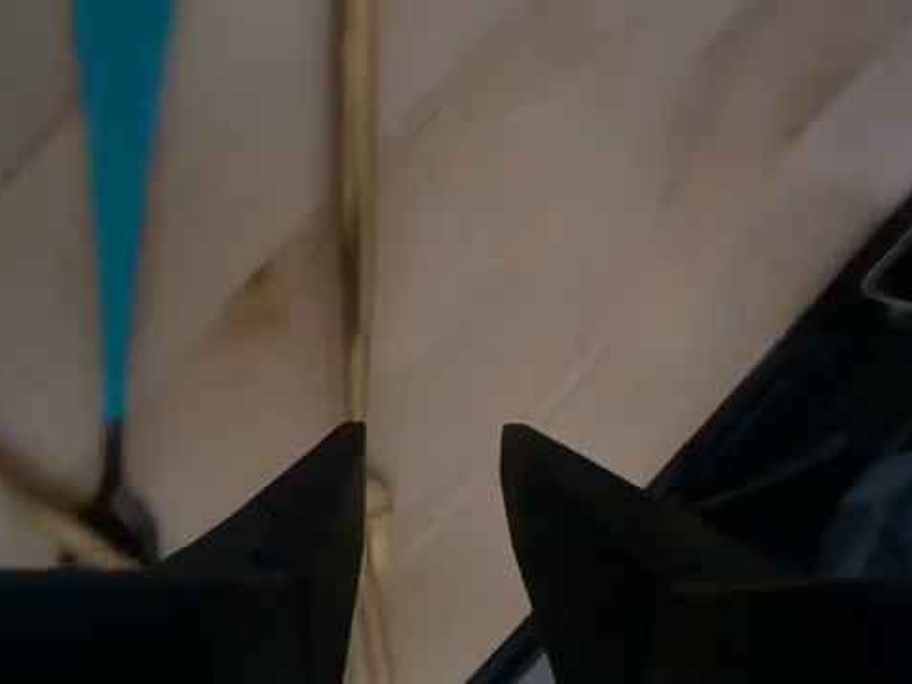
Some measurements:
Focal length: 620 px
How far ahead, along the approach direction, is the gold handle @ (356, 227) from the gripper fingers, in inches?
The gold handle @ (356, 227): 1.9 in.

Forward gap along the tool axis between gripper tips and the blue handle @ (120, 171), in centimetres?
2.8 cm in the pointing direction.

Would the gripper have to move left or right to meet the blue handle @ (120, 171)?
Left, judging by the image.

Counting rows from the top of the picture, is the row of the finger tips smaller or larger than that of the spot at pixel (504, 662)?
The row number is smaller for the finger tips.

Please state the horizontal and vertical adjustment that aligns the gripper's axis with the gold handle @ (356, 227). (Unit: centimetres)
The in-plane displacement from the gripper axis to the gold handle @ (356, 227) amounts to 1.7 cm to the left and 3.3 cm up.

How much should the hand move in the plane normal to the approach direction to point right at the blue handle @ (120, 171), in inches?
The gripper should go 2.4 in to the left and 1.8 in up.

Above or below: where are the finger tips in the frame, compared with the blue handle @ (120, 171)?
In the frame, the finger tips are below the blue handle @ (120, 171).

